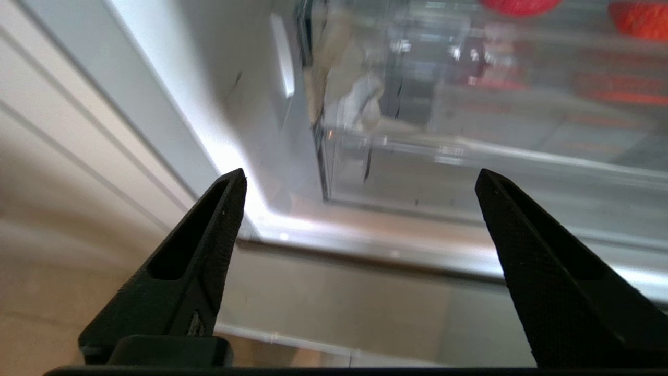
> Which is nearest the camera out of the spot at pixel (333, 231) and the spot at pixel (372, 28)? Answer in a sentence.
Of the spot at pixel (333, 231) and the spot at pixel (372, 28), the shallower in depth is the spot at pixel (333, 231).
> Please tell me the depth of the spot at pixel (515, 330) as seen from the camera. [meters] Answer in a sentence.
The spot at pixel (515, 330) appears at a camera distance of 0.231 meters.
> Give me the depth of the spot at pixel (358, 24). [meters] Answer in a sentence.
Looking through the camera, the spot at pixel (358, 24) is about 0.270 meters away.
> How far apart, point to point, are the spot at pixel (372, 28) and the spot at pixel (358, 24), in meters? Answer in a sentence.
The distance of the spot at pixel (372, 28) from the spot at pixel (358, 24) is about 0.012 meters.
